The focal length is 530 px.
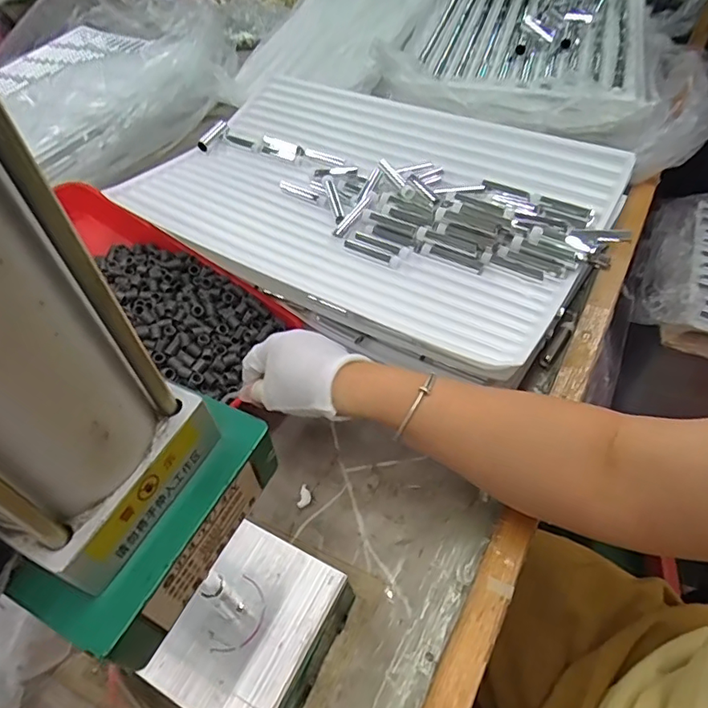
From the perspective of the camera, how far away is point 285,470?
0.506 m

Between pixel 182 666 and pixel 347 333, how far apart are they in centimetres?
31.4

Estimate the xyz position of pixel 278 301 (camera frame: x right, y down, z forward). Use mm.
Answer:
(-82, -57, 581)

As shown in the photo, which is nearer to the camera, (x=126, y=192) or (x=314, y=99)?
(x=126, y=192)

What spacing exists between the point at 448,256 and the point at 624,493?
0.893 ft

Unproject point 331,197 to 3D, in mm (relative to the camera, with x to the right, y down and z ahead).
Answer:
(-25, -173, 592)

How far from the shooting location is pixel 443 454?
16.13 inches

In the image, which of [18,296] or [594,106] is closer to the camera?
[18,296]

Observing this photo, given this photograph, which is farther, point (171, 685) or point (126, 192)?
point (126, 192)

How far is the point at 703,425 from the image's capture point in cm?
31.9

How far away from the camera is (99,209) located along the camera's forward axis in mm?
690

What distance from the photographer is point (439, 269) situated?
0.522m

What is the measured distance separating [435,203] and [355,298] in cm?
15.0

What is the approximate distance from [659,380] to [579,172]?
517 mm

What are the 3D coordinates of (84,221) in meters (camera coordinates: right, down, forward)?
(-0.347, -0.170, 0.688)

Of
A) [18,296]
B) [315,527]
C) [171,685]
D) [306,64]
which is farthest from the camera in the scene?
[306,64]

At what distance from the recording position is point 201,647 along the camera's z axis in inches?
14.35

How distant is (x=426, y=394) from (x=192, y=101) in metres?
0.759

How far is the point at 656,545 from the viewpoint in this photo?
341 mm

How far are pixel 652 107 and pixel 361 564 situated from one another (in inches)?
25.63

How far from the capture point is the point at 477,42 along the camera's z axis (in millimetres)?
800

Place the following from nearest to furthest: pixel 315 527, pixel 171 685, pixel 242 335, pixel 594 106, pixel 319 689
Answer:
pixel 171 685
pixel 319 689
pixel 315 527
pixel 242 335
pixel 594 106

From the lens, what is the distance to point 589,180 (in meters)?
0.571
